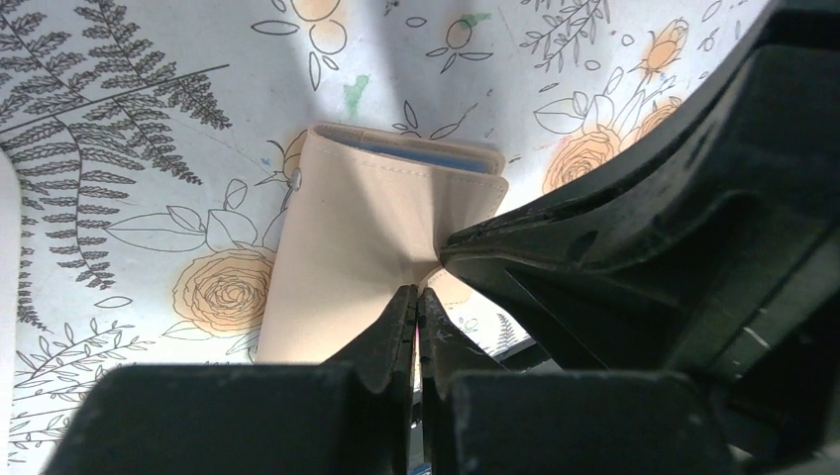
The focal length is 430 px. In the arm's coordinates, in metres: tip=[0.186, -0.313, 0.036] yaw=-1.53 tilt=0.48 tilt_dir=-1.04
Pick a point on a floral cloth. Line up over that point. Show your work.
Floral cloth: pixel (164, 96)
Where the gripper would land: (389, 254)
Offset right in the picture ≈ -0.056 m
Offset up in the picture ≈ 0.070 m
Picture right, in the arm's axes = (cos(yaw), sin(yaw)) = (cos(-1.53), sin(-1.53)) = (0.041, -0.999)
Picture up, in the arm's axes = (-sin(yaw), cos(yaw)) = (0.999, 0.041)
Move = offset right × picture right + offset up × picture up = -0.056 × (0.041, -0.999) + 0.070 × (0.999, 0.041) = (0.068, 0.059) m
Target = tip + move = (0.186, -0.313) + (0.068, 0.059) = (0.254, -0.254) m
Length of the move = √(0.068² + 0.059²) = 0.090 m
Lined up before the move (within 0.02 m)? 0.090 ≥ 0.02, so no
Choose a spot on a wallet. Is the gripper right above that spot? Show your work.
Wallet: pixel (392, 188)
Where the gripper would land: (389, 254)
Offset right in the picture ≈ -0.004 m
Offset up in the picture ≈ 0.041 m
Picture right, in the arm's axes = (cos(yaw), sin(yaw)) = (cos(-1.53), sin(-1.53)) = (0.041, -0.999)
Picture up, in the arm's axes = (-sin(yaw), cos(yaw)) = (0.999, 0.041)
Move = offset right × picture right + offset up × picture up = -0.004 × (0.041, -0.999) + 0.041 × (0.999, 0.041) = (0.041, 0.006) m
Target = tip + move = (0.186, -0.313) + (0.041, 0.006) = (0.227, -0.307) m
Length of the move = √(0.041² + 0.006²) = 0.041 m
Lined up (within 0.02 m)? 0.041 ≥ 0.02, so no
